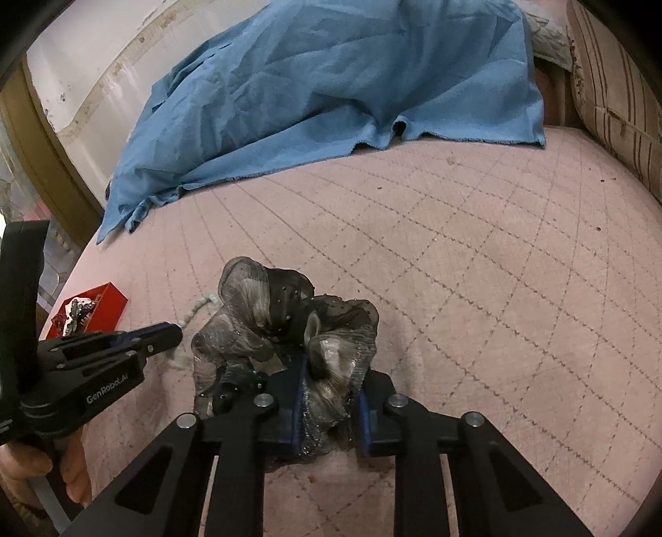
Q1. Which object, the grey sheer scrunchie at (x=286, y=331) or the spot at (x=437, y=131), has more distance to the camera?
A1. the spot at (x=437, y=131)

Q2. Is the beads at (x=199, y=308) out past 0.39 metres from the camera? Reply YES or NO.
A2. NO

